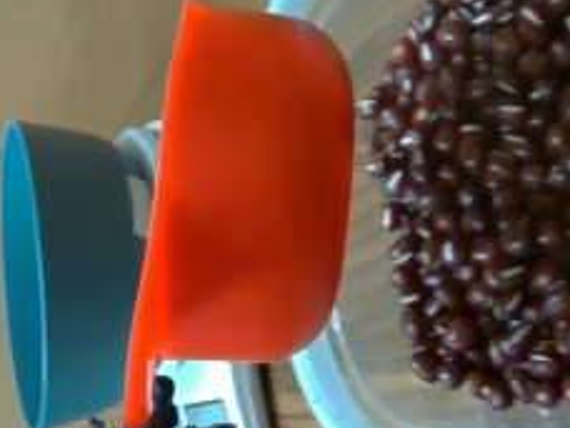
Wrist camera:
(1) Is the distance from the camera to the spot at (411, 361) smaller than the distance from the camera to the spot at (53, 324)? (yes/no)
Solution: Yes.
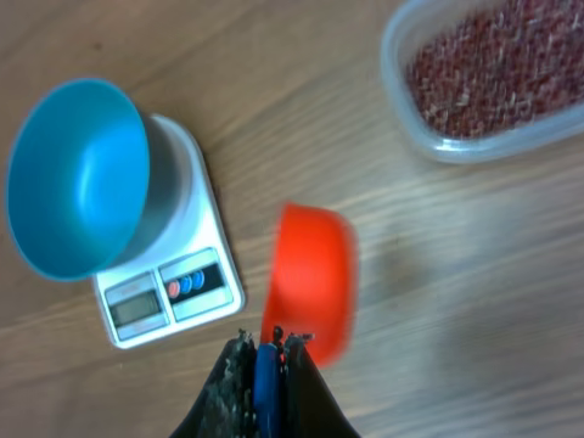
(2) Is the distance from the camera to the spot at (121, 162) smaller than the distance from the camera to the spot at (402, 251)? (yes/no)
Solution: No.
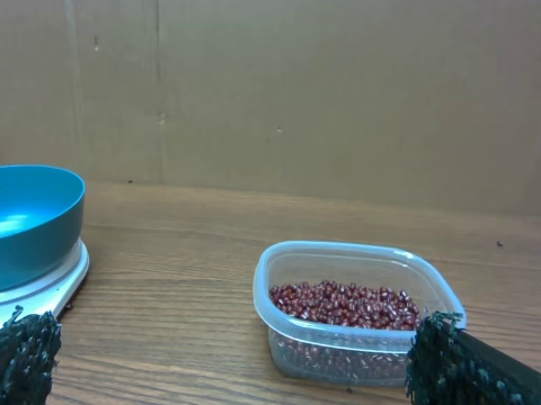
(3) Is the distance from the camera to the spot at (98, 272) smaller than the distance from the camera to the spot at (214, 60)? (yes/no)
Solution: Yes.
